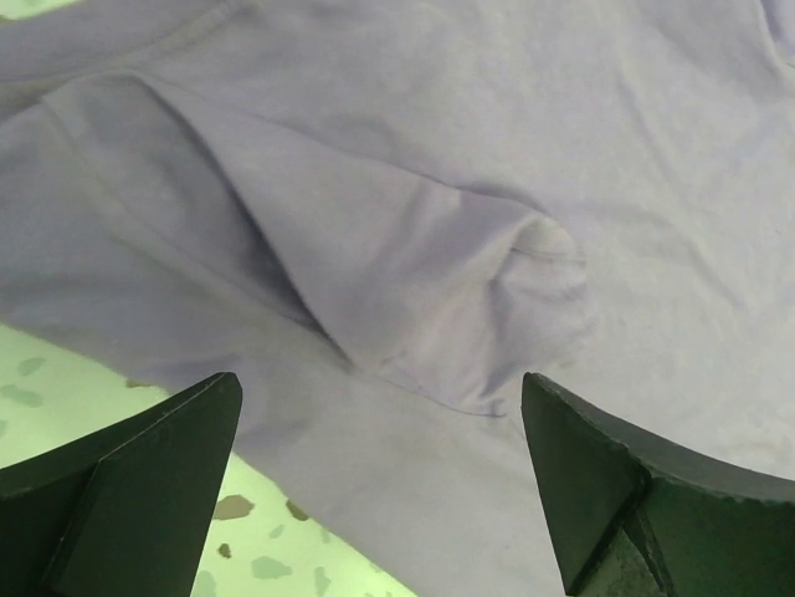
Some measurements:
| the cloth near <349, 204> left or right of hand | left |
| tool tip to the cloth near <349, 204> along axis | 9 cm |
